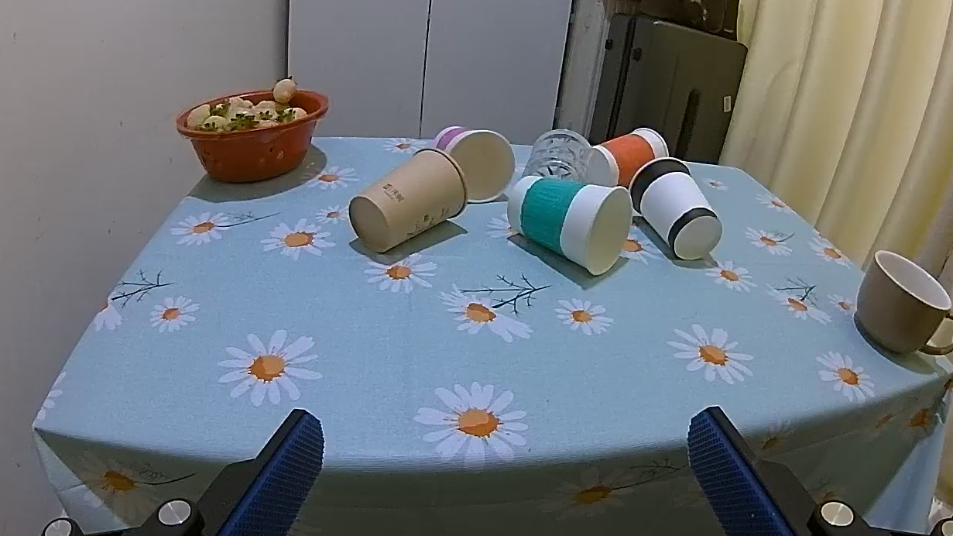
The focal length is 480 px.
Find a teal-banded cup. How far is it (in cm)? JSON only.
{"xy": [577, 221], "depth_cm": 37.0}
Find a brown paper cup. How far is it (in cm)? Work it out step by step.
Location: (422, 193)
Edge pixels: (353, 226), (460, 171)
Span in pixels = √((460 − 353)² + (226 − 171)²) = 120 px
Real span ≈ 10.3 cm
Depth = focal length × real span / span in pixels = 480 × 10.3 / 120 = 41.2 cm
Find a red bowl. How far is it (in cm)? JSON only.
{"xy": [267, 151], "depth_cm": 44.5}
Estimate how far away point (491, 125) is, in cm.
175.7
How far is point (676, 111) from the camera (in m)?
1.29
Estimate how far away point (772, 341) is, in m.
0.35
